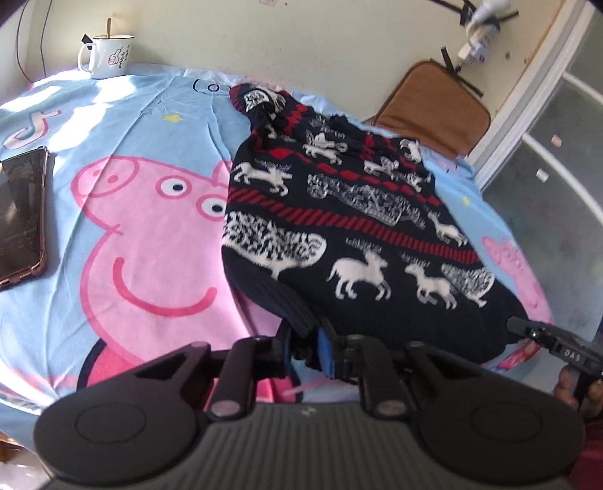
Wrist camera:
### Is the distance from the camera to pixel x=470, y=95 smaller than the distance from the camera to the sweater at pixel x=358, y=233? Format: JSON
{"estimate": false}

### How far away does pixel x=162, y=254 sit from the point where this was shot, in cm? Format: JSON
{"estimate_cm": 18.2}

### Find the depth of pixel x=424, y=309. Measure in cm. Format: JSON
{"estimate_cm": 25.0}

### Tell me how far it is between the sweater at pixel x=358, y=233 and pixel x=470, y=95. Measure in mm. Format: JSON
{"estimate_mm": 674}

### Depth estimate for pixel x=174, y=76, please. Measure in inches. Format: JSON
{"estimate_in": 15.4}

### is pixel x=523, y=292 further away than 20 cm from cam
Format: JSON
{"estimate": true}

